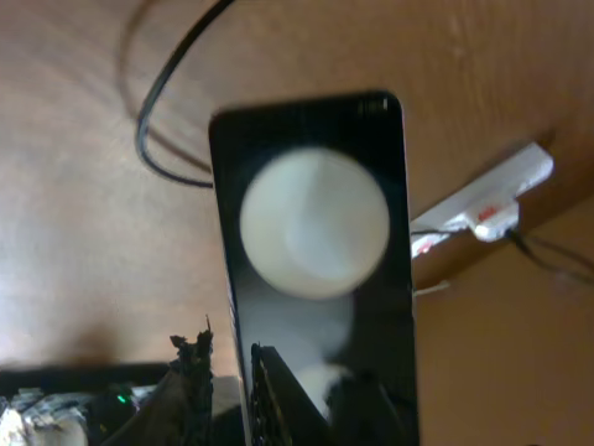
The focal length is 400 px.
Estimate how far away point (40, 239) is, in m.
0.264
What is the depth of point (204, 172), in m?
0.271
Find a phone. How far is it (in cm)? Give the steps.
Pixel: (308, 156)
Endpoints: (229, 277), (410, 266)
Span in pixels = √((410 - 229)² + (277 - 266)²) = 181 px
Actual span ≈ 7.0 cm
Depth = focal length · actual span / span in pixels = 400 · 7.0 / 181 = 15.5 cm
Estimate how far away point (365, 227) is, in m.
0.153
